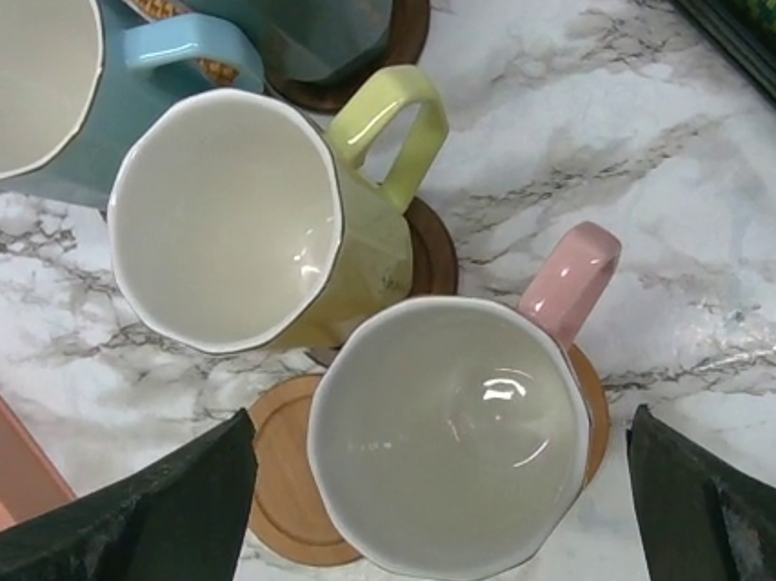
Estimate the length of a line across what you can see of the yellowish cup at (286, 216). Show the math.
True span ≈ 11.3 cm
Endpoints: (111, 239), (412, 200)
Span in the image = √((412 - 111)² + (239 - 200)²) = 304 px
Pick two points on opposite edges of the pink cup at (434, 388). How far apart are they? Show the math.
True span ≈ 7.8 cm
Endpoints: (327, 372), (590, 413)
Span in the image = √((590 - 327)² + (413 - 372)²) = 266 px
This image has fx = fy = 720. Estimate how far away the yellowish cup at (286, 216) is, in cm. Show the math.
Distance from the camera = focal length × true span / span in the image = 720 × 11.3 / 304 = 26.8 cm
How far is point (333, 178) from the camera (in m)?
0.215
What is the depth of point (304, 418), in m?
0.335
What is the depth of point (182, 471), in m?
0.116
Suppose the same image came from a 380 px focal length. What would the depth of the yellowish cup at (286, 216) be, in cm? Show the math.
Distance from the camera = focal length × true span / span in the image = 380 × 11.3 / 304 = 14.1 cm
